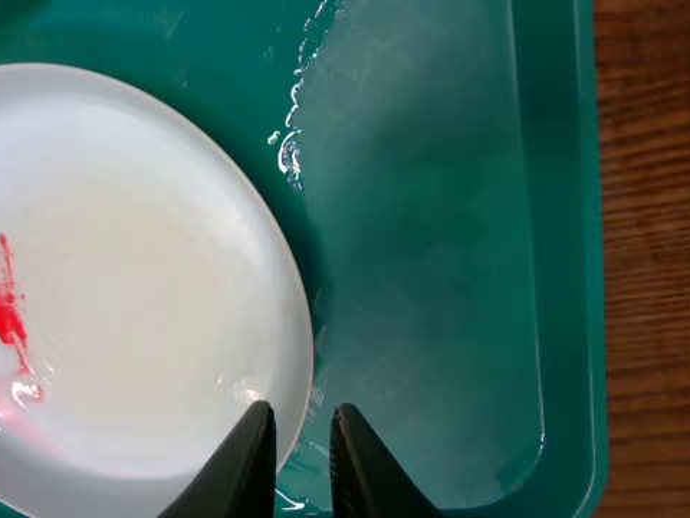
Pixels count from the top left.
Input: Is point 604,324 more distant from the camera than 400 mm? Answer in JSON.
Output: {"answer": false}
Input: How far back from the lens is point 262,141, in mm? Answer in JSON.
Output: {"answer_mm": 158}
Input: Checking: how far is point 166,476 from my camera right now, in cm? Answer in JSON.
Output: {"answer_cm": 19.4}
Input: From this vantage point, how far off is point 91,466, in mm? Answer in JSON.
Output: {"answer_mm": 197}
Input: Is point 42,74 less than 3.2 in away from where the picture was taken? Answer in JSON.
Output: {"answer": false}
